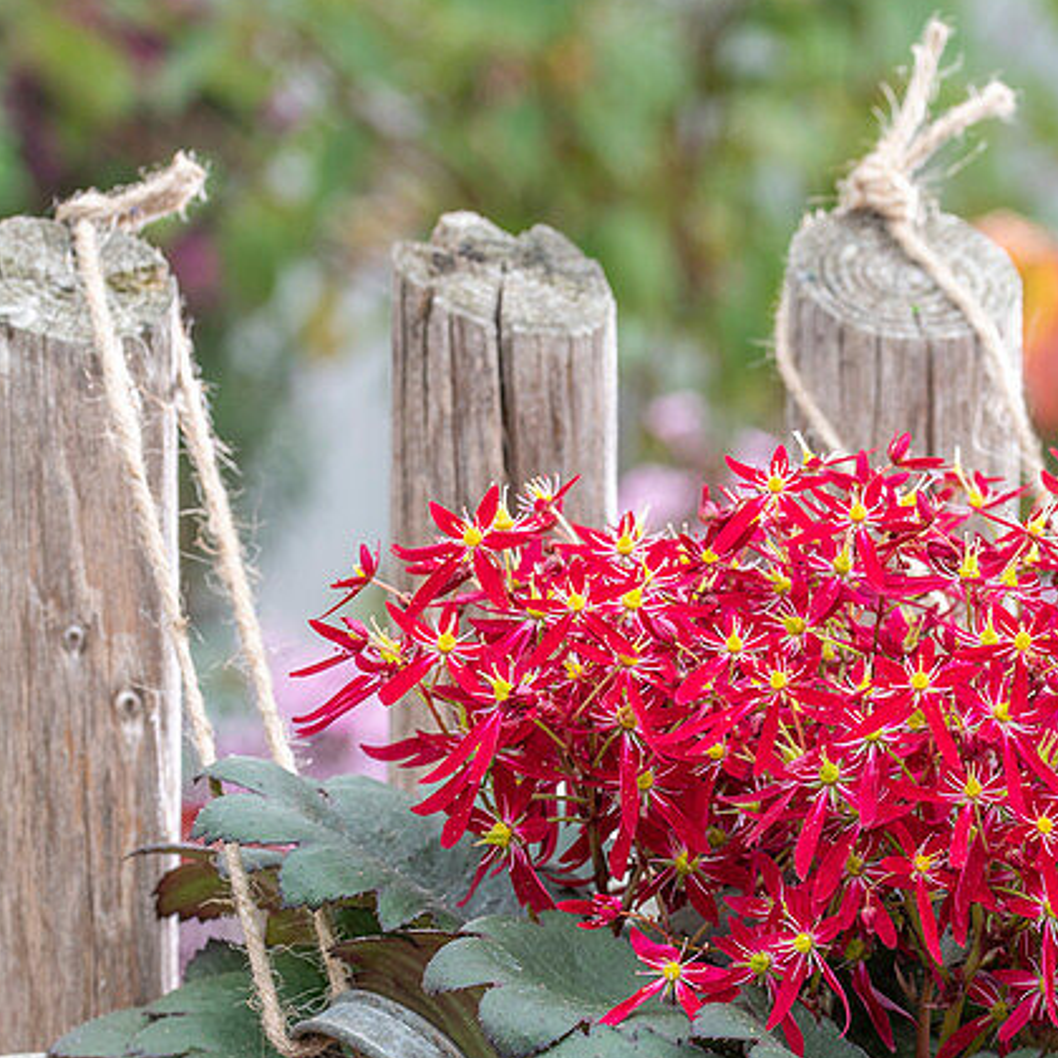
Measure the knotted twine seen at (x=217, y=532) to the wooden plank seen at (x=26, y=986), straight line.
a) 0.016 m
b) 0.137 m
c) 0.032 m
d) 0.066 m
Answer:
b
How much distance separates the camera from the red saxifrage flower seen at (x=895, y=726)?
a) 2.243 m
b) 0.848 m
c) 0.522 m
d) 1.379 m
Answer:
b
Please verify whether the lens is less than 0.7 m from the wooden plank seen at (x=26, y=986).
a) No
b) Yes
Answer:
a
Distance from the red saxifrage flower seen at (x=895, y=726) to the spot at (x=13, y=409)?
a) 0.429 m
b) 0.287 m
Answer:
b
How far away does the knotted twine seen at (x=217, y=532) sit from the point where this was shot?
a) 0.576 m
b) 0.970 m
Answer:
b
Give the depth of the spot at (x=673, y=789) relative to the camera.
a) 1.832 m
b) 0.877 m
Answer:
b
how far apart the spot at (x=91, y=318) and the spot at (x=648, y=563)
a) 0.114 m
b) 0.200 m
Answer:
b
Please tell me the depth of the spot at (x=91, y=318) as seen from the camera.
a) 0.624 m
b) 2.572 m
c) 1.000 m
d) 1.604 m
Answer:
c
